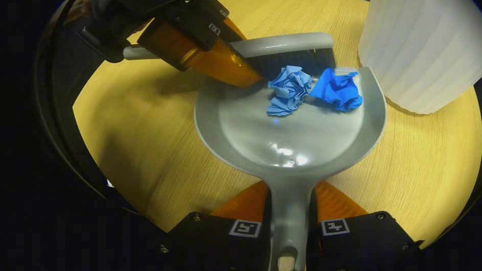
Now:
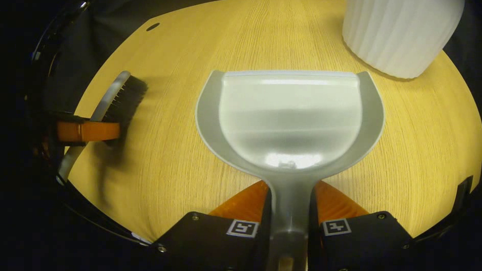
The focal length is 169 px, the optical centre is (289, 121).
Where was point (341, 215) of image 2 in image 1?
on the gripper
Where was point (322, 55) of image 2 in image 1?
hidden
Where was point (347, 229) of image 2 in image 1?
on the gripper
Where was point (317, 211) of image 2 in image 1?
on the gripper
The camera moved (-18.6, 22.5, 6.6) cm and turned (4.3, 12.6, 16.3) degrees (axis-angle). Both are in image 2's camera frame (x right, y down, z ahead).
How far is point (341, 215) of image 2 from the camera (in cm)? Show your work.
Same point in image 1: it moves with the camera, so can't triangulate
Estimated depth ≈ 8.2 cm
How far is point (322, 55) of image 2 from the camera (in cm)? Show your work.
Same point in image 1: hidden, so can't triangulate
Estimated depth ≈ 22.8 cm
